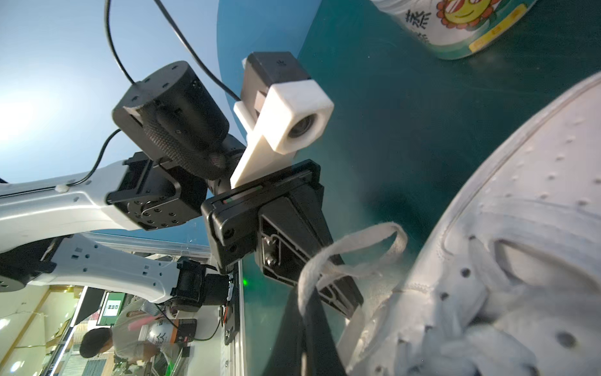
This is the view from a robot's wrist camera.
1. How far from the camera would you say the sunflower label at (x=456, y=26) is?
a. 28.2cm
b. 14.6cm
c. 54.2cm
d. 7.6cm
b.
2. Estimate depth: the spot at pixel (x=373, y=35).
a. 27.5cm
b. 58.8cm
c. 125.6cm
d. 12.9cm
a.
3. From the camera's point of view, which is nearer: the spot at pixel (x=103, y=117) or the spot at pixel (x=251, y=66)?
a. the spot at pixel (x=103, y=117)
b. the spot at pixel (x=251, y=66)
b.
